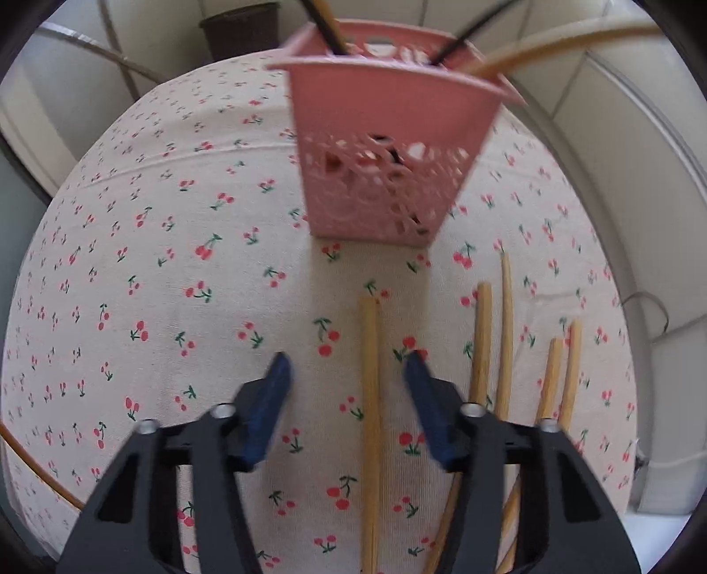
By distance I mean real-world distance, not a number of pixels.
The segment joining the point at (x=252, y=370) and the point at (x=402, y=334) has a length of 75 millimeters.
The camera is separated from the point at (x=147, y=109) by 220 millimeters.
From where the picture was taken, the point at (x=328, y=205) is about 121 millimeters away.
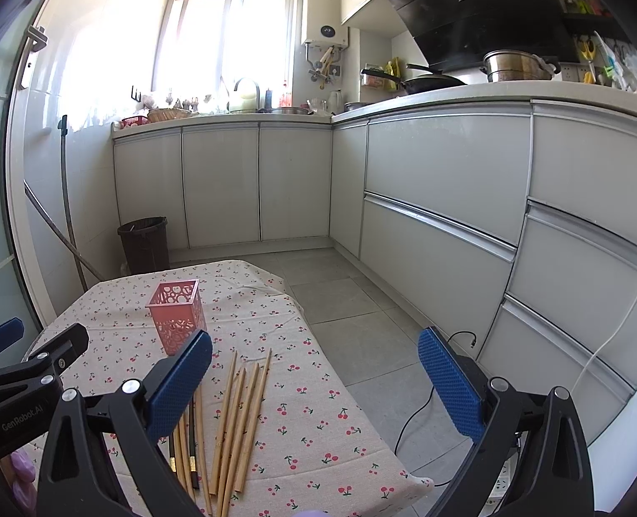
The segment joining the point at (x=252, y=137) and the point at (x=236, y=105) has a length of 535 millimeters.
The camera is separated from the point at (x=236, y=105) by 1453 millimeters.
From where the picture was taken, the point at (x=442, y=291) is about 695 millimeters away.
